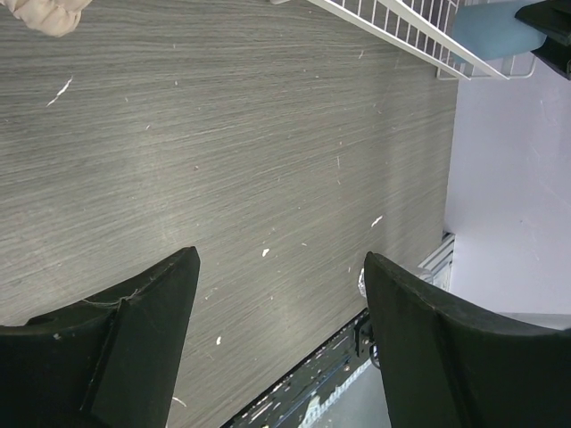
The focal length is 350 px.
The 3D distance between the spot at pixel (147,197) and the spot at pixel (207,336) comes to 16.2cm.
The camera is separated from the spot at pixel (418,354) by 8.9cm.
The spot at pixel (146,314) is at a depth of 9.3cm.
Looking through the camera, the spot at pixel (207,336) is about 35.9cm away.
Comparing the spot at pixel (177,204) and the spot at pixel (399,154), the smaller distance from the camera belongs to the spot at pixel (177,204).
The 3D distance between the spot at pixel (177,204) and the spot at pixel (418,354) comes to 25.3cm.
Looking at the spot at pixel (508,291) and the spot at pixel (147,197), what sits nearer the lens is the spot at pixel (147,197).
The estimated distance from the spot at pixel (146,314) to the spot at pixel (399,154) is 53.2cm.
